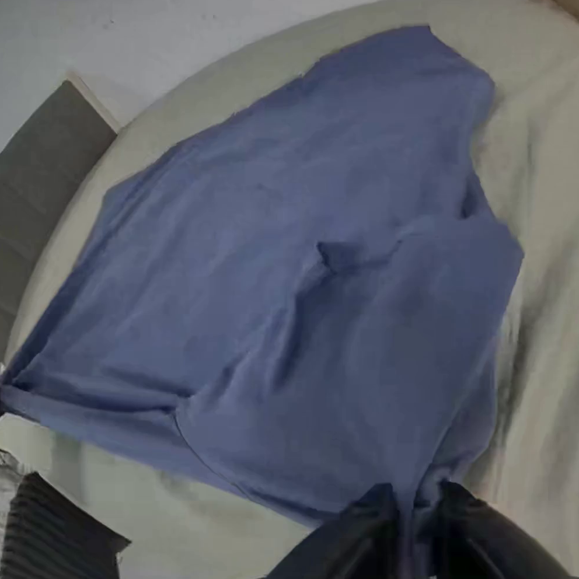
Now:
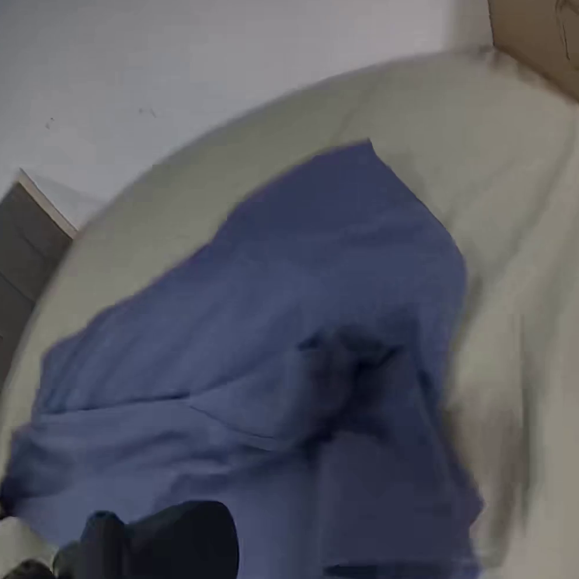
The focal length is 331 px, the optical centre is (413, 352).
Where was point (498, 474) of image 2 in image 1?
[511, 167]
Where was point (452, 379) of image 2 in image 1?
[482, 128]
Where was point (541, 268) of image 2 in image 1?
[545, 94]
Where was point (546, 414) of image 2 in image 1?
[542, 147]
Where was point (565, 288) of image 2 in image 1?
[559, 103]
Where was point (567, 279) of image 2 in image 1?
[561, 100]
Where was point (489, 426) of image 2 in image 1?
[505, 148]
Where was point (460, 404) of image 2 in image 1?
[487, 138]
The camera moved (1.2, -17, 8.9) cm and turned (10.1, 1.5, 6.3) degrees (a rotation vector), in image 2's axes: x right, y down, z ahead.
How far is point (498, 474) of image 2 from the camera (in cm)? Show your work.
Same point in image 1: (511, 167)
Lens distortion: too large to triangulate
Estimated depth ≈ 15.8 cm
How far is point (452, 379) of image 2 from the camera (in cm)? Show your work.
Same point in image 1: (482, 128)
Lens distortion: too large to triangulate
Estimated depth ≈ 18.8 cm
